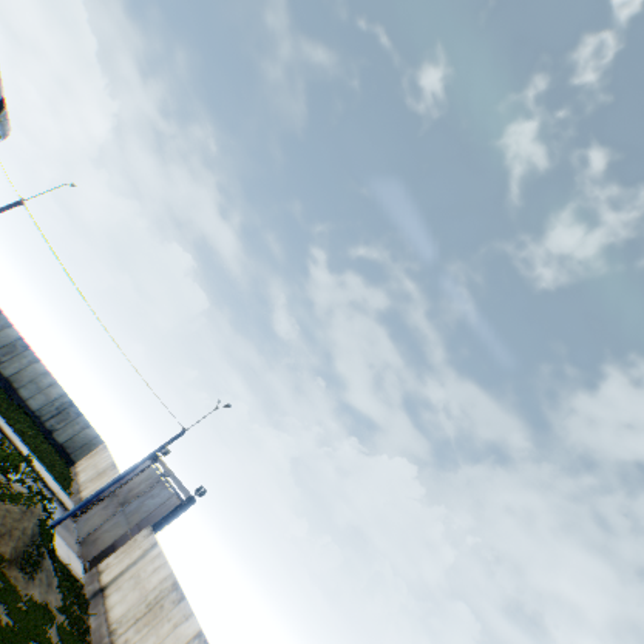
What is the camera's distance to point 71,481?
42481mm

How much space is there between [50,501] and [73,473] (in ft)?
79.0

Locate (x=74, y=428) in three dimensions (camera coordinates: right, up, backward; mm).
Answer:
(-21851, -9657, -47813)

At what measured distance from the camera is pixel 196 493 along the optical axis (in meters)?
29.7

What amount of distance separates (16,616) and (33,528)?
4.15 meters

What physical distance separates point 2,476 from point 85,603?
295 inches

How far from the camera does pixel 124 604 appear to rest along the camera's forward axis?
74.5ft

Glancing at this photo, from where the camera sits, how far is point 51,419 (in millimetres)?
47047

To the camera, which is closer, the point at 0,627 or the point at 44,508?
the point at 0,627

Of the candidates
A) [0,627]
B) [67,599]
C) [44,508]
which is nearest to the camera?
[0,627]

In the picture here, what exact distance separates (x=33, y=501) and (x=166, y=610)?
6771 millimetres

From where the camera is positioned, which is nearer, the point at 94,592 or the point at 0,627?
the point at 0,627

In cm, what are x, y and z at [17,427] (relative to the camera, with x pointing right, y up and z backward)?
(-2117, -746, -3798)

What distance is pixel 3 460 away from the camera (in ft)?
70.6

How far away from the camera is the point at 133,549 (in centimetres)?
2688

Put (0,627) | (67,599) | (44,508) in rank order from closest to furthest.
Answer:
(0,627) → (67,599) → (44,508)

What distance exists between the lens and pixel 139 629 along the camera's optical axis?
67.4 feet

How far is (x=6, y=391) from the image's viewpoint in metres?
45.6

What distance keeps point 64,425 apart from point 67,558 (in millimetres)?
23352

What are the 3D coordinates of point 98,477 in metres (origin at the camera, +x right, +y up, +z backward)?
(-16.80, -12.02, -40.47)

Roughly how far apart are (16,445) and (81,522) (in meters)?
6.45

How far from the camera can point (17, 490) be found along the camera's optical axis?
21.7 meters
